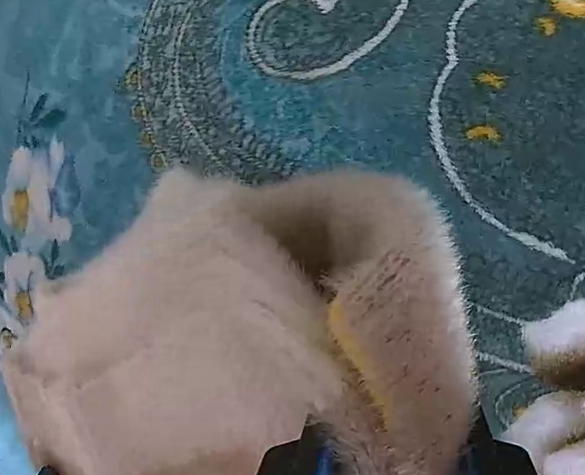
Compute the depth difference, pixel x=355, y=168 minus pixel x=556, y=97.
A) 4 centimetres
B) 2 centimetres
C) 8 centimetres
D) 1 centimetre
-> A
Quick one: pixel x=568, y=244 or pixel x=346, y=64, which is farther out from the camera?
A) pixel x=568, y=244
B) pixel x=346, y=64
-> B
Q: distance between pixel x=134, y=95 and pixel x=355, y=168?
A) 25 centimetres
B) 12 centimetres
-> B
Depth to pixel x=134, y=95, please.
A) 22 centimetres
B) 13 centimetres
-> A
